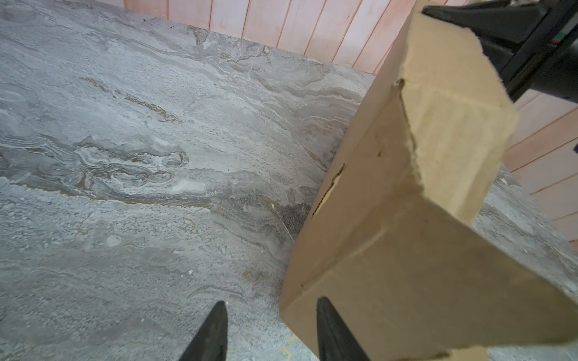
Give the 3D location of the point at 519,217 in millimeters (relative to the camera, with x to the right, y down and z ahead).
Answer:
(481, 72, 504)

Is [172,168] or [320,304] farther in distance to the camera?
[172,168]

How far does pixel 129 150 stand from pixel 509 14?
0.354 metres

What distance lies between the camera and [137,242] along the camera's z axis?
0.613ft

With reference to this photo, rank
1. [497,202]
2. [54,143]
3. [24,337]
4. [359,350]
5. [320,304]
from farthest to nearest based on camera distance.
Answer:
[497,202] > [54,143] > [24,337] > [320,304] > [359,350]

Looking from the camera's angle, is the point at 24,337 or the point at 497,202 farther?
the point at 497,202

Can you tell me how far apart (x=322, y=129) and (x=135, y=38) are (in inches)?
12.59

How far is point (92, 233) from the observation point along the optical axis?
0.176 metres

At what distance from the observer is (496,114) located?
93 millimetres

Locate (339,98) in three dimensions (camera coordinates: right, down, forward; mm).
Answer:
(101, -158, 469)

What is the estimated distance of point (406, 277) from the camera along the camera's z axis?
9.0 centimetres

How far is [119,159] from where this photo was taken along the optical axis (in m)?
0.218

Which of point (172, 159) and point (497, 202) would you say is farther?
point (497, 202)

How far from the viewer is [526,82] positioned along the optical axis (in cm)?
20.3

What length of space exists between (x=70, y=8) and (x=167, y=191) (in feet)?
1.059

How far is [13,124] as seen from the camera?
19.3 centimetres

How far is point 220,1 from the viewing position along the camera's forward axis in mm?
393

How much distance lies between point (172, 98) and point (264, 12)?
0.267 m

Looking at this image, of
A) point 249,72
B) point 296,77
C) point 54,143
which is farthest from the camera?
point 296,77

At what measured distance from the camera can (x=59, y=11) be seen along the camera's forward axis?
0.290 m

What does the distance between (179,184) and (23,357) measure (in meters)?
0.155

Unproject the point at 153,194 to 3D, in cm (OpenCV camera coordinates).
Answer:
(-13.7, 1.4, 21.4)

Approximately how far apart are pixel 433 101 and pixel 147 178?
243 mm
